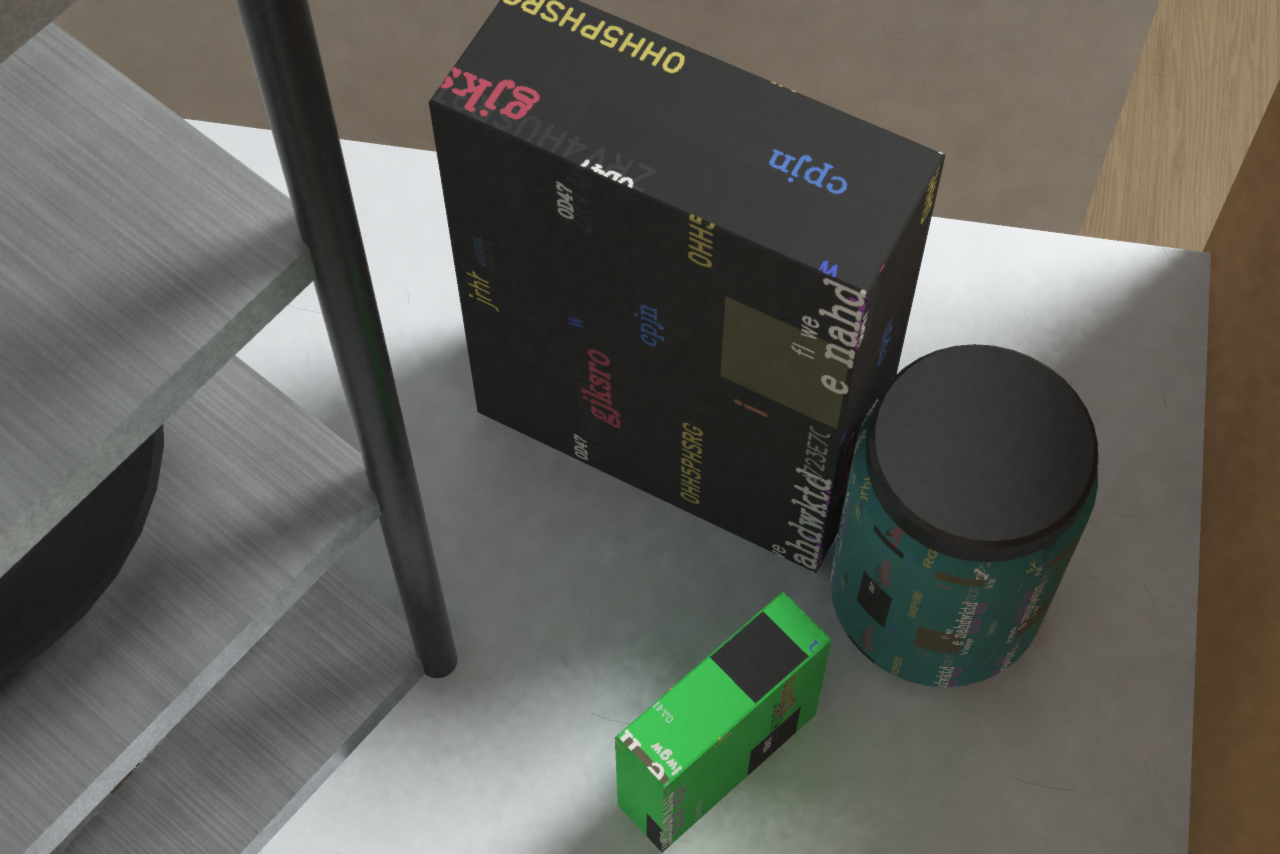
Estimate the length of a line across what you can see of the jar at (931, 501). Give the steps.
Physical size ≈ 8.1 cm
Edge pixels: (851, 465), (1068, 563)
Size in the image = √((1068 - 851)² + (563 - 465)²) = 238 px
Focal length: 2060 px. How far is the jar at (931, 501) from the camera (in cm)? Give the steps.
Depth = focal length × physical size / size in the image = 2060 × 8.1 / 238 = 70.1 cm
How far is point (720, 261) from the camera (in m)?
0.65
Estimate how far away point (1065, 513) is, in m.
0.68
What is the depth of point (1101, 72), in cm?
134.2
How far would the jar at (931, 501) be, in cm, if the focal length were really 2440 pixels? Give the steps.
Depth = focal length × physical size / size in the image = 2440 × 8.1 / 238 = 83.0 cm
